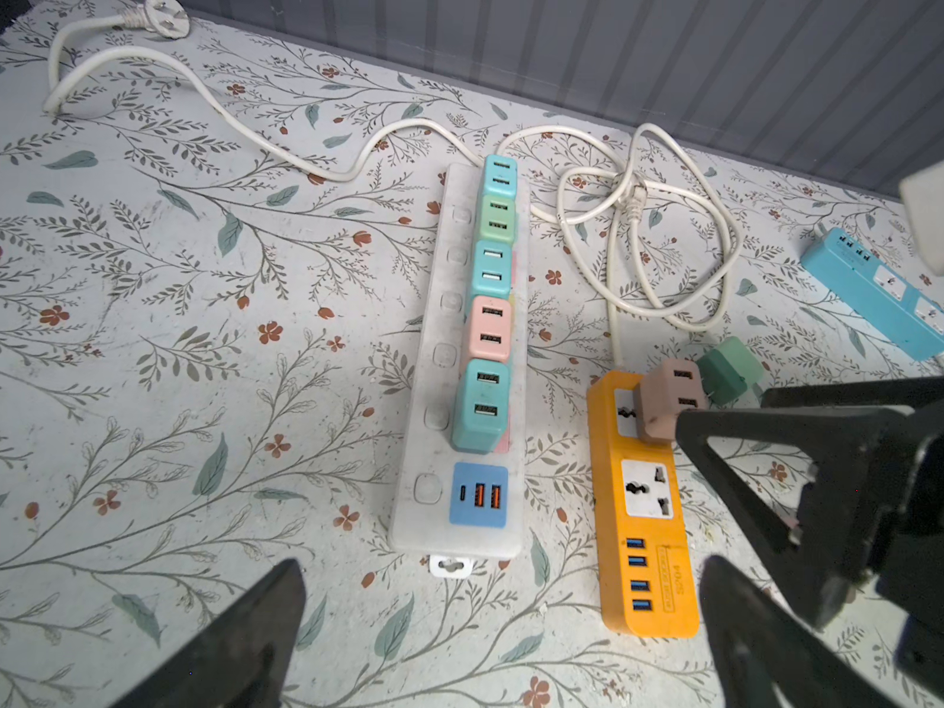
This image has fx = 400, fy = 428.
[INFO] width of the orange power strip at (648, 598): 5.6 centimetres
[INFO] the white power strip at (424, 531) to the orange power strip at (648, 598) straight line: 13.8 centimetres
